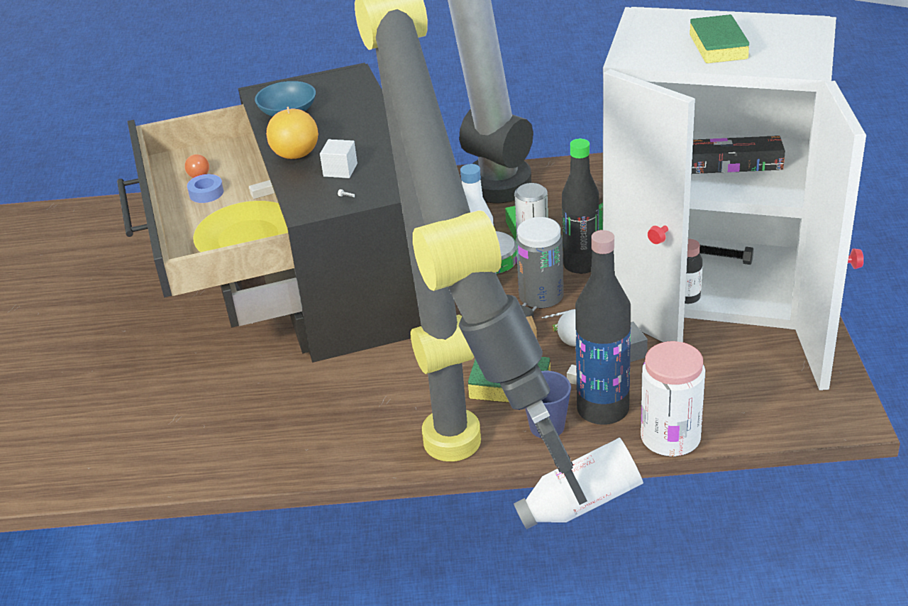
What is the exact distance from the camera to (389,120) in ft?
5.01

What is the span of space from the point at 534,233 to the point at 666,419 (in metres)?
0.40

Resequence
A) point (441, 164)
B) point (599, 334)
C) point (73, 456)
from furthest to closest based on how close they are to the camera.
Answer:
point (73, 456) → point (599, 334) → point (441, 164)

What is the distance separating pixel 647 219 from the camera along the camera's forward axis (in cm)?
183.7

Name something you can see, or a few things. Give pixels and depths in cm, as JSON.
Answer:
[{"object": "bottle", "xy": [603, 339], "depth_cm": 171.8}, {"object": "cube", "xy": [338, 158], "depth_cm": 189.3}]

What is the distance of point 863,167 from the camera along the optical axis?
12.809 ft

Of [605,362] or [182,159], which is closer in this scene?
[605,362]

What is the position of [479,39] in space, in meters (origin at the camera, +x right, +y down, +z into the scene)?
(0.041, -0.433, 2.083)

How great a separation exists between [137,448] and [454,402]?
480 mm

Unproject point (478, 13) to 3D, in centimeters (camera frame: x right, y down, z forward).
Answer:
(4.0, -46.7, 205.1)

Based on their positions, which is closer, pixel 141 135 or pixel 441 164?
pixel 441 164

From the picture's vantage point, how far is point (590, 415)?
1812 millimetres

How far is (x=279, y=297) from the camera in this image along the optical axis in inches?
74.85

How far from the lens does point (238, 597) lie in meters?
2.74

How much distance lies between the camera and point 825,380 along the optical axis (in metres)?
1.82

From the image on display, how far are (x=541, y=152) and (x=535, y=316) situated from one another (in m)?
2.15

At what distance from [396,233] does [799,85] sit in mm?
606

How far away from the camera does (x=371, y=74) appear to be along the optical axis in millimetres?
2172
